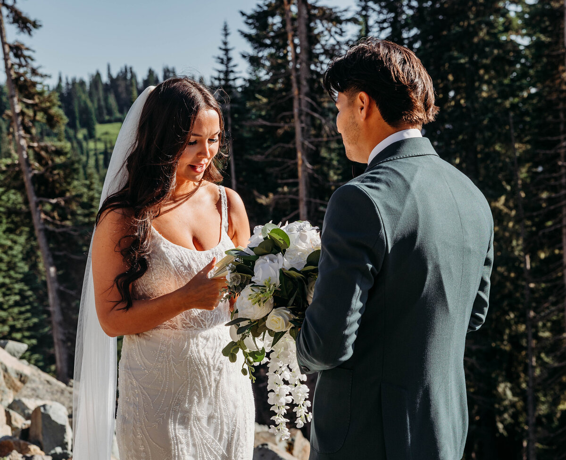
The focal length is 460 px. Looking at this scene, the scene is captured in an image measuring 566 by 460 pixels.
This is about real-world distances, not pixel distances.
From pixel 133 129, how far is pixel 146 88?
0.25 m

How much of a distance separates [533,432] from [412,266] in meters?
15.2

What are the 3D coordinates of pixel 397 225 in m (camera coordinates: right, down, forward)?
(0.36, -0.02, 1.46)

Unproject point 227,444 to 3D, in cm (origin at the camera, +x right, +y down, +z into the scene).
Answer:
(-30, 115, 246)

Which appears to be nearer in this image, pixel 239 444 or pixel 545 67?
pixel 239 444

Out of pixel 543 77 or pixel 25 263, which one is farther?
pixel 25 263

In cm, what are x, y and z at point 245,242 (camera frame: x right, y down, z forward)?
(-24, 8, 294)

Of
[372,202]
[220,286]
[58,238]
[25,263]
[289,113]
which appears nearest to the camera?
[372,202]

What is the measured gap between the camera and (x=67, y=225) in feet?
56.1

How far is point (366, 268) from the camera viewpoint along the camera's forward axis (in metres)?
1.43

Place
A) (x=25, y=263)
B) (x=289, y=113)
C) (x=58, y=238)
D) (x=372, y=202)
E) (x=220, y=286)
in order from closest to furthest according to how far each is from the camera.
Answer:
(x=372, y=202), (x=220, y=286), (x=289, y=113), (x=58, y=238), (x=25, y=263)

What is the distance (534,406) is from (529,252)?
4640 mm

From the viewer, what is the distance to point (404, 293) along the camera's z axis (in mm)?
1521

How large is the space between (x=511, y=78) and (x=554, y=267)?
7760 mm

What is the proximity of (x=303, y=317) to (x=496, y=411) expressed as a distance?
15791 millimetres

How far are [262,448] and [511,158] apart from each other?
15.0 metres

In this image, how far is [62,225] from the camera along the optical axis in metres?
17.5

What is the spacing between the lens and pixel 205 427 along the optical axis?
2.39 metres

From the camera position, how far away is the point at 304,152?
13195mm

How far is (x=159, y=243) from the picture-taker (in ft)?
7.95

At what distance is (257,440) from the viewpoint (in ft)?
21.7

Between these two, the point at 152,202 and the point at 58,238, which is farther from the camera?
the point at 58,238

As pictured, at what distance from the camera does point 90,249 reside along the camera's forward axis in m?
2.48
